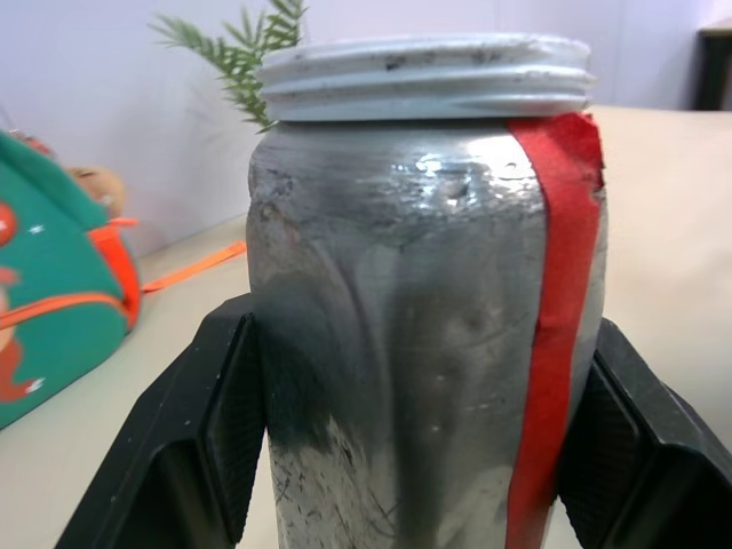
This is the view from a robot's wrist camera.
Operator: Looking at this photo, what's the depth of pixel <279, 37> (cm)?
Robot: 46.1 cm
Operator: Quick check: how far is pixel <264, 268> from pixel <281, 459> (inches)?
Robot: 1.5 in
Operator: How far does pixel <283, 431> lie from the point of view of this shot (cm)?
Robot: 8.0 cm
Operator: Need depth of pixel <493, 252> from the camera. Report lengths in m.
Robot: 0.055 m
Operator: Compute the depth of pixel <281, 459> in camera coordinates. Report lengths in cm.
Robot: 8.4 cm
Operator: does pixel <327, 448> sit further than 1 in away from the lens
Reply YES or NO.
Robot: YES
